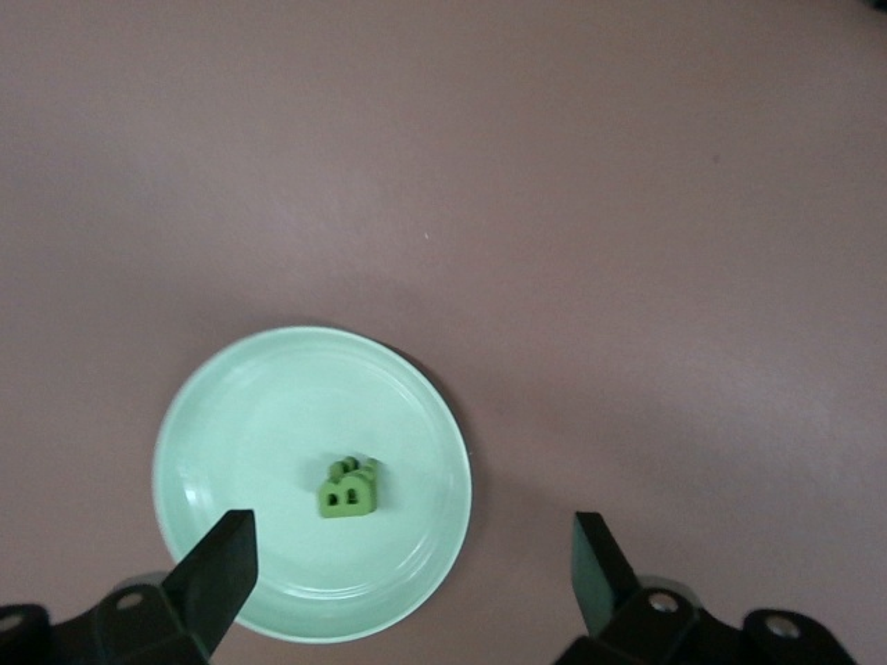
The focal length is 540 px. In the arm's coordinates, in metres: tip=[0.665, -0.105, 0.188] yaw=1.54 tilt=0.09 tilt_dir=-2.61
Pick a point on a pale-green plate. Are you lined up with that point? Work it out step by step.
Pale-green plate: at (222, 416)
Spot straight below the gripper: (445, 435)
Gap right in the image ~ -0.147 m
Gap up in the image ~ 0.011 m
Image right, in the arm's axes = (cos(yaw), sin(yaw)) = (cos(1.54), sin(1.54)) = (0.031, 1.000)
Image up, in the arm's axes = (-sin(yaw), cos(yaw)) = (-1.000, 0.031)
Move = gap right * image right + gap up * image up = -0.147 * (0.031, 1.000) + 0.011 * (-1.000, 0.031) = (-0.016, -0.147) m
New position = tip + move = (0.665, -0.105) + (-0.016, -0.147) = (0.649, -0.252) m
Distance to move = sqrt((-0.016)**2 + (-0.147)**2) = 0.148 m
Lined up (within 0.02 m)? 0.148 >= 0.02, so no
